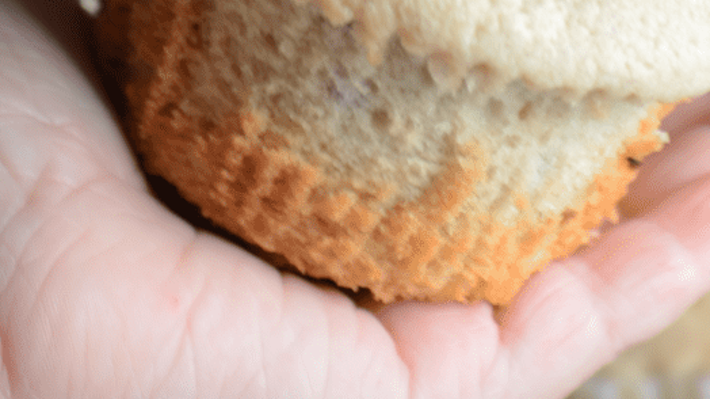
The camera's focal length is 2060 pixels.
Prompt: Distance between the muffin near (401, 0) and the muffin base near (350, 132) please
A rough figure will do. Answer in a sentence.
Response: Going straight from the muffin near (401, 0) to the muffin base near (350, 132) covers 2 cm.

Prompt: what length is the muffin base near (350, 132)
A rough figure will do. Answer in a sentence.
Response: Measured along its longest side, the muffin base near (350, 132) is about 6 cm.

